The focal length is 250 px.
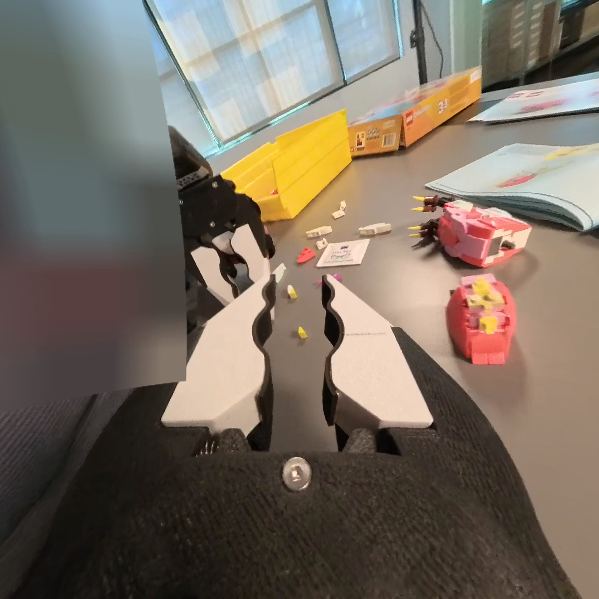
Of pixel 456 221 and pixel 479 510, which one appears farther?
pixel 456 221

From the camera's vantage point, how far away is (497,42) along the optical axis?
8.534 ft

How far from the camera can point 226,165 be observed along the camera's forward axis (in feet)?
8.972

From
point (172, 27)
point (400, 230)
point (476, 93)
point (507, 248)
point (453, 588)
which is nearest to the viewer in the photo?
point (453, 588)

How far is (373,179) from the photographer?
0.454m

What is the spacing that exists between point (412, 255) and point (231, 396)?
0.238 m

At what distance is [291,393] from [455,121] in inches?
25.28

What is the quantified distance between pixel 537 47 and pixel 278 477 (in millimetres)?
4479

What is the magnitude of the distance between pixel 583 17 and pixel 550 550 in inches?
186.59

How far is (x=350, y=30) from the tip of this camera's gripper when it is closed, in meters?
3.710

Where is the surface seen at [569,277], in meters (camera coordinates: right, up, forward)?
(0.184, 0.015, 0.171)

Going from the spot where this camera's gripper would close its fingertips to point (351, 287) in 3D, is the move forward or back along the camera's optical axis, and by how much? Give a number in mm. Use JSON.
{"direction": "forward", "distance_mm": 101}

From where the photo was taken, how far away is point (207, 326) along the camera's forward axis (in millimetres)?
96

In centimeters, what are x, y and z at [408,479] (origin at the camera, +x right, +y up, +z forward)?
(2.1, -3.5, 4.9)

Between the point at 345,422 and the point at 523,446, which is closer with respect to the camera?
the point at 345,422

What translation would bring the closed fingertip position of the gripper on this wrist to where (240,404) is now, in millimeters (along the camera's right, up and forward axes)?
(-16, -42, -86)

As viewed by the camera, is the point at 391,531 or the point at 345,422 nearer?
the point at 391,531

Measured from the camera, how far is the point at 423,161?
425 millimetres

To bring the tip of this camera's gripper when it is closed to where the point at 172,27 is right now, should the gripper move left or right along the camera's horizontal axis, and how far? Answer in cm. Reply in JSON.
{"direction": "left", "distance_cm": 110.1}

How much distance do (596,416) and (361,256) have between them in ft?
0.683

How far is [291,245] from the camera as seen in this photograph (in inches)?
15.03

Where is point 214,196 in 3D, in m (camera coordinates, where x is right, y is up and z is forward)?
(-0.087, 0.107, 0.259)

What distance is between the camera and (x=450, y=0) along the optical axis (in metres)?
2.315

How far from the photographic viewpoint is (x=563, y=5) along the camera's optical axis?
105.57 inches

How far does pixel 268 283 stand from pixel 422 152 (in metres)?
0.488

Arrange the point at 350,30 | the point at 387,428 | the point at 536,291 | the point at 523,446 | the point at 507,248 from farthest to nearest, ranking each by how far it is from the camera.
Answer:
the point at 350,30
the point at 507,248
the point at 536,291
the point at 523,446
the point at 387,428

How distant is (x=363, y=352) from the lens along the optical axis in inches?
3.29
